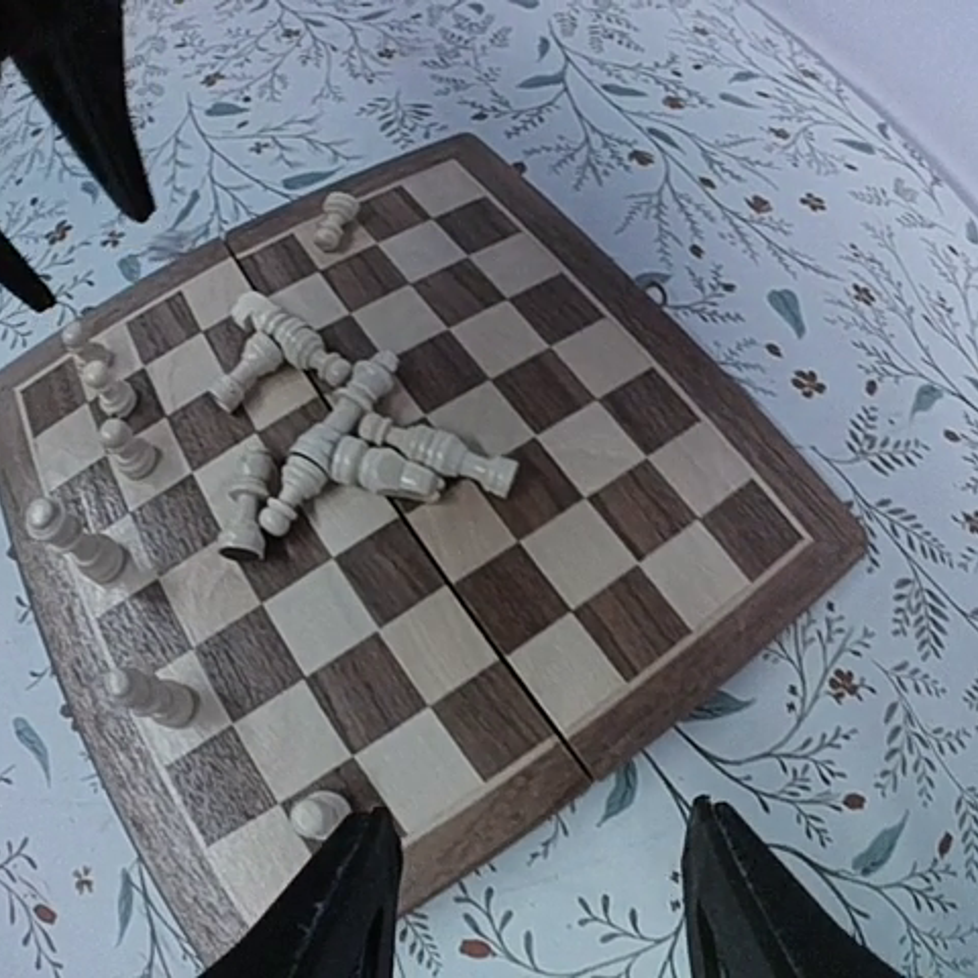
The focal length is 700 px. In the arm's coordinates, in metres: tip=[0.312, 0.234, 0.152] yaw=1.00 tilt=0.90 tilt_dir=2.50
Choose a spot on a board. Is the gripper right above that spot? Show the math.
Board: at (455, 661)
Going straight down, the gripper lands at: (504, 822)
Gap right in the picture: about -0.016 m
Gap up in the picture: about 0.053 m
Picture right, in the arm's axes = (cos(yaw), sin(yaw)) = (cos(1.00), sin(1.00)) = (0.540, 0.841)
Picture up, in the arm's axes = (-sin(yaw), cos(yaw)) = (-0.841, 0.540)
Move = gap right * picture right + gap up * picture up = -0.016 * (0.540, 0.841) + 0.053 * (-0.841, 0.540) = (-0.053, 0.015) m
Target = tip + move = (0.312, 0.234) + (-0.053, 0.015) = (0.259, 0.249) m
Distance to move = sqrt((-0.053)^2 + 0.015^2) = 0.055 m
Lined up (within 0.02 m)? 0.055 >= 0.02, so no
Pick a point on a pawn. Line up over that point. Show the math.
Pawn: at (115, 396)
Going straight down, the gripper lands at: (504, 822)
Gap right in the picture: about -0.156 m
Gap up in the picture: about 0.149 m
Picture right, in the arm's axes = (cos(yaw), sin(yaw)) = (cos(1.00), sin(1.00)) = (0.540, 0.841)
Picture up, in the arm's axes = (-sin(yaw), cos(yaw)) = (-0.841, 0.540)
Move = gap right * picture right + gap up * picture up = -0.156 * (0.540, 0.841) + 0.149 * (-0.841, 0.540) = (-0.210, -0.051) m
Target = tip + move = (0.312, 0.234) + (-0.210, -0.051) = (0.102, 0.183) m
Distance to move = sqrt((-0.210)^2 + (-0.051)^2) = 0.216 m
Lined up to begin with (within 0.02 m)? 0.216 >= 0.02, so no
